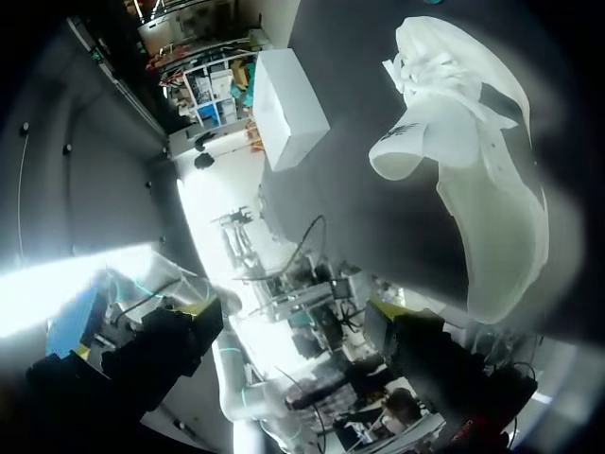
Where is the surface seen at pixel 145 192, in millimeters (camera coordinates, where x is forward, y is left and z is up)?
(3366, 3266, 804)

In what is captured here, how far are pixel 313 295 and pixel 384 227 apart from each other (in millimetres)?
1959

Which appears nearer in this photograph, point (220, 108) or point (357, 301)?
point (357, 301)

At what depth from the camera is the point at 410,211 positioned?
0.951 feet

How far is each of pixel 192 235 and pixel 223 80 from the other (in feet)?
10.999

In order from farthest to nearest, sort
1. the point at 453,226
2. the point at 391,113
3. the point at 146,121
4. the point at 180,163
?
the point at 180,163, the point at 146,121, the point at 391,113, the point at 453,226

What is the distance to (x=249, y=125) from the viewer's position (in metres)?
4.485

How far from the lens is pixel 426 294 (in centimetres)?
30.2

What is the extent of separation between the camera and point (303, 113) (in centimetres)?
40.7

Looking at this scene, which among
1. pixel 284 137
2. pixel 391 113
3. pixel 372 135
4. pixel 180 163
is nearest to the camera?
pixel 391 113

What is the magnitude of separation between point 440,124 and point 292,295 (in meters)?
2.297

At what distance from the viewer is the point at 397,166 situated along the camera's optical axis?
102 millimetres

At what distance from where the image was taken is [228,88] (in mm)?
2882

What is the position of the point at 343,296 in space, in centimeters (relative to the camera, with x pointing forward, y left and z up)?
(204.0, -51.4, -72.4)

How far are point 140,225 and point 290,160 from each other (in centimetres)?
366.9

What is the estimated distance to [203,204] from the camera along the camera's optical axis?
169.08 inches

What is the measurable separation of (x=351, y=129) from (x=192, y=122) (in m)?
5.585

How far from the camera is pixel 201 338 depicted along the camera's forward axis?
75 mm

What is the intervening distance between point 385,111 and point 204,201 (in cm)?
467.4

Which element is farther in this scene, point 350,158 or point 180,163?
point 180,163

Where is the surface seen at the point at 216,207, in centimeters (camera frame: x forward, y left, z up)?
(434.0, 182.4, 50.8)

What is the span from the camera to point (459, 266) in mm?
213

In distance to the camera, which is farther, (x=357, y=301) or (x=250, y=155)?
(x=250, y=155)
